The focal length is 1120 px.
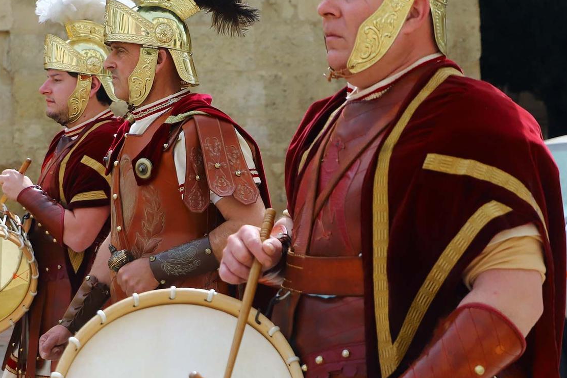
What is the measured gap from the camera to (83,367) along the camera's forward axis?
226cm

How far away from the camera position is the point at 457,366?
6.50 feet

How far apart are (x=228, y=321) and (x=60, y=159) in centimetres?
226

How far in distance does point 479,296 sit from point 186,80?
2028 millimetres

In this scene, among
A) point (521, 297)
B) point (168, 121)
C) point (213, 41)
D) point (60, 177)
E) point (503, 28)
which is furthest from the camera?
point (503, 28)

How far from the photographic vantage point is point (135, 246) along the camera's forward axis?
364 centimetres

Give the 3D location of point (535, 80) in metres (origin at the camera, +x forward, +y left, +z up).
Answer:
(13.43, -3.01, 1.30)

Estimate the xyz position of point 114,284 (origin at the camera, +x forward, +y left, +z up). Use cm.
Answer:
(364, 55, -31)

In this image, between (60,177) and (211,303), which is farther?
(60,177)

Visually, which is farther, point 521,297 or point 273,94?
point 273,94

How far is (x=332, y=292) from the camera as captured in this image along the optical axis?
230 centimetres

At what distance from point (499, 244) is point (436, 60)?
0.47 meters

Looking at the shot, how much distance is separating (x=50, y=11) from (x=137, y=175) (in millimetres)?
1700

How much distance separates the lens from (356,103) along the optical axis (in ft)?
8.01

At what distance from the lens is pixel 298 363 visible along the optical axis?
7.49 ft

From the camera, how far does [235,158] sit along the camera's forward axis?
139 inches

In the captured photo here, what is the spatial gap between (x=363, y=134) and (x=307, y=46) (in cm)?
756

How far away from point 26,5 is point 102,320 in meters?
7.72

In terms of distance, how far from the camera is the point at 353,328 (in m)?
2.28

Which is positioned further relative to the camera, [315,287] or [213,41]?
[213,41]

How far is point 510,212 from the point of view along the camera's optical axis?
6.74 ft

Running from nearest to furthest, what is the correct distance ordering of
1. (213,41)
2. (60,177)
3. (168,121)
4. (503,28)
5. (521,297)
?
(521,297)
(168,121)
(60,177)
(213,41)
(503,28)

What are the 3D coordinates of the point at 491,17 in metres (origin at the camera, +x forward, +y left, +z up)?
(13.35, -2.48, 2.05)
